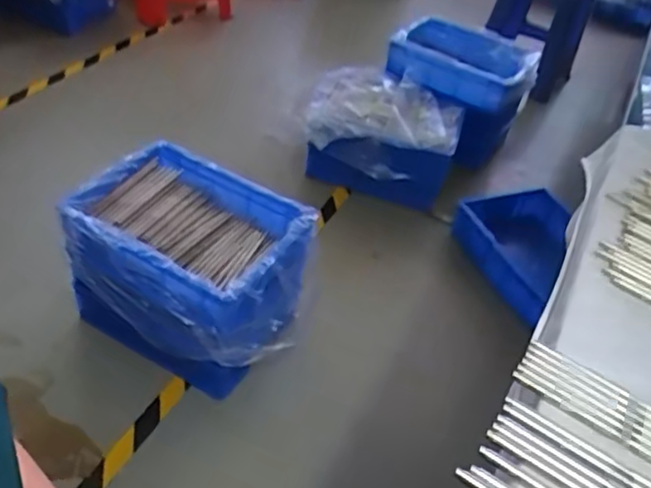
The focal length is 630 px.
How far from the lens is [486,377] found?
1342mm

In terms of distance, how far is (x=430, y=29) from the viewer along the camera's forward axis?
1.651m

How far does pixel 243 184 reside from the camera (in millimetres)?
1225

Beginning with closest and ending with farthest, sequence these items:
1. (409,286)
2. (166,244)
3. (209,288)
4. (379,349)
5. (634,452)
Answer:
1. (634,452)
2. (209,288)
3. (166,244)
4. (379,349)
5. (409,286)

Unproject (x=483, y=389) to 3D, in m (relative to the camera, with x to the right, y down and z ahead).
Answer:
(0.332, 0.308, 1.328)

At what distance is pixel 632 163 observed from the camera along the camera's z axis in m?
0.714

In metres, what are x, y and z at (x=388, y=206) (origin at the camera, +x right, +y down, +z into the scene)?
(0.166, -0.100, 1.678)

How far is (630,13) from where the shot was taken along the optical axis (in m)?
2.016

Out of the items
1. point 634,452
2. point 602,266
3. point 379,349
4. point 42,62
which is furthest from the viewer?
point 42,62

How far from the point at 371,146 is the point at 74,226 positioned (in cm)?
75.3

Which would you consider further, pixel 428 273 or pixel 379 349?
pixel 428 273

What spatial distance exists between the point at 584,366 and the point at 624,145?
34.2 centimetres

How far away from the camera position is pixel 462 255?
1587 mm

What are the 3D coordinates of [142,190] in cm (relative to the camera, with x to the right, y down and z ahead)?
(-35.5, -10.3, 122.2)

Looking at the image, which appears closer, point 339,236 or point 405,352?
point 405,352

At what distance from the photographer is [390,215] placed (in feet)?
5.470

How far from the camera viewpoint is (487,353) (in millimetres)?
1393

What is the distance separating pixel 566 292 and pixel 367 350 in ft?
2.802

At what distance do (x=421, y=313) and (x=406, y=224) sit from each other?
0.252m

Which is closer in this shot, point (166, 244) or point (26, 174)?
point (166, 244)

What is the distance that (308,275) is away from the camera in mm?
1302

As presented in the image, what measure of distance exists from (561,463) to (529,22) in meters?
1.799

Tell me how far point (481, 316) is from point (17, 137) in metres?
1.288
